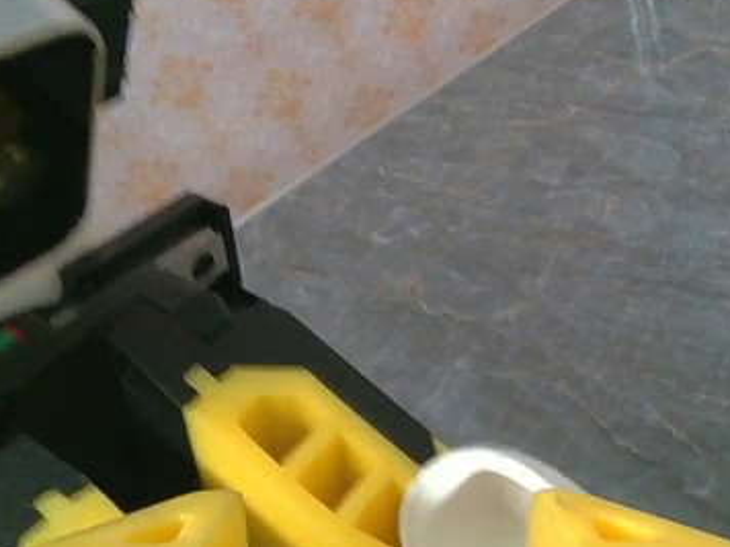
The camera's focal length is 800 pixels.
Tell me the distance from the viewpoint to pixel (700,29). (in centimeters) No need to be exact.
62
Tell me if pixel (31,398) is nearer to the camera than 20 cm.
yes
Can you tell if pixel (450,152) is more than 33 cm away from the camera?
yes
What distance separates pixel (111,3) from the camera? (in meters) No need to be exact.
0.11
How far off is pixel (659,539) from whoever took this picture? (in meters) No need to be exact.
0.08
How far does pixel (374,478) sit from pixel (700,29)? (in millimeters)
610
